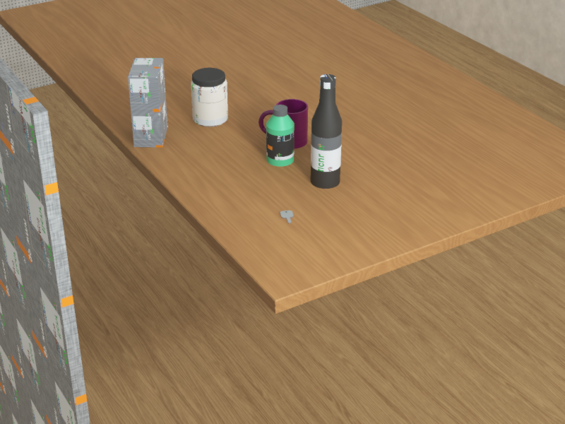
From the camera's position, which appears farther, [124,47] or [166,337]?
[166,337]

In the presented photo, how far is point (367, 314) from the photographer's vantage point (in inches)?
122.97

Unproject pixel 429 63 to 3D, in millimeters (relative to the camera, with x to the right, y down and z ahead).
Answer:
(366, -369, 2578)

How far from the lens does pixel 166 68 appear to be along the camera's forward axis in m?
2.552

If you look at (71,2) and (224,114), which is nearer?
(224,114)

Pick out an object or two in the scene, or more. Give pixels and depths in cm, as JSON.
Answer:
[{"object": "jar", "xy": [209, 97], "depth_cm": 225.0}]

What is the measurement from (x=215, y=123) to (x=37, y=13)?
0.855 meters

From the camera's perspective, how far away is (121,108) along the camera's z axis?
7.781 feet

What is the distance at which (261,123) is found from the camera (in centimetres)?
221.2

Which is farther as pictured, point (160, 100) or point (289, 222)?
point (160, 100)

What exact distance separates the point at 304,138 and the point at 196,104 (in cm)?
25.4

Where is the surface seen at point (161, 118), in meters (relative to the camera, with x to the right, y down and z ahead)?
(-0.257, -0.198, 2.190)

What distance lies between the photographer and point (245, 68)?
2.553 metres

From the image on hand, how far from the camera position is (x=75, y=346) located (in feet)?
5.152

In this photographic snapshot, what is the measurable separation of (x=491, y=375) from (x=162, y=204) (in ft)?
4.425

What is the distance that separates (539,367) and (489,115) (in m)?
0.914

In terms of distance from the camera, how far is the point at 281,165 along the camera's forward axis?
7.051 feet

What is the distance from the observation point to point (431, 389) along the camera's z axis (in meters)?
2.846
